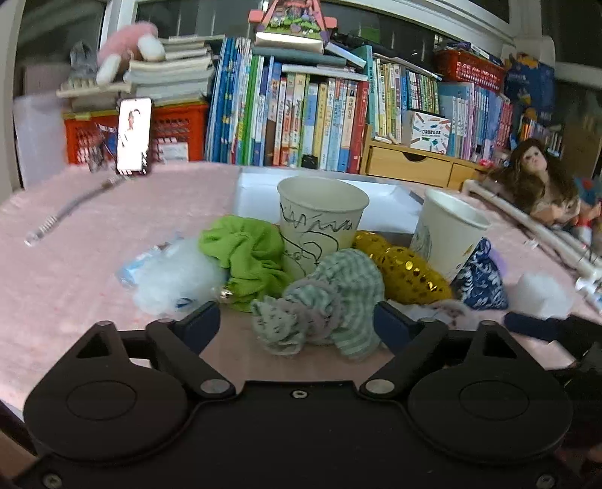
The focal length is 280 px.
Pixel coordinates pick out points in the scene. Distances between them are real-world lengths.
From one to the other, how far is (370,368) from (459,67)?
31.93 inches

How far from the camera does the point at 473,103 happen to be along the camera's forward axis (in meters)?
0.61

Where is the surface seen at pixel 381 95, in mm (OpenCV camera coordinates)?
(210, -360, 631)

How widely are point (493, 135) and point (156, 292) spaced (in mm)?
917

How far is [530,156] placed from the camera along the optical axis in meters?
0.47

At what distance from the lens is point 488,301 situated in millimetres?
236

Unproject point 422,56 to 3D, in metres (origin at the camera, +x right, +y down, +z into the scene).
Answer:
(0.432, -0.634, 0.766)

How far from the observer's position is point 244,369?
0.17m

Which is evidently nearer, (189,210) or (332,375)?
(332,375)

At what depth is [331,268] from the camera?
0.625 ft

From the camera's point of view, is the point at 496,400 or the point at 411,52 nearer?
the point at 496,400

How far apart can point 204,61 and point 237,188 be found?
0.30 metres

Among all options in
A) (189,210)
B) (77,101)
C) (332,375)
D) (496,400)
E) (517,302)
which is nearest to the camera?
(496,400)

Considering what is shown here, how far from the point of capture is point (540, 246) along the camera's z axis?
0.42 meters

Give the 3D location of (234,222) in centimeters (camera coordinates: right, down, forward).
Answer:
(-5.6, -1.3, 24.2)

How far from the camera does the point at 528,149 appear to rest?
0.47 metres

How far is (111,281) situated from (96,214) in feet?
0.56

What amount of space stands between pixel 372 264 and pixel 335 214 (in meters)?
0.04

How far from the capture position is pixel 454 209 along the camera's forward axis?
0.869ft

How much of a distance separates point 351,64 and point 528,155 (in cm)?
47.4

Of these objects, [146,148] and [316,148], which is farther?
[316,148]

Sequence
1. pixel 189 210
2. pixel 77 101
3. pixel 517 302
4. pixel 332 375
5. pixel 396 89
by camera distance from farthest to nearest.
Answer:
pixel 396 89, pixel 77 101, pixel 189 210, pixel 517 302, pixel 332 375

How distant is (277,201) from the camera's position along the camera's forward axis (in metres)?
0.43
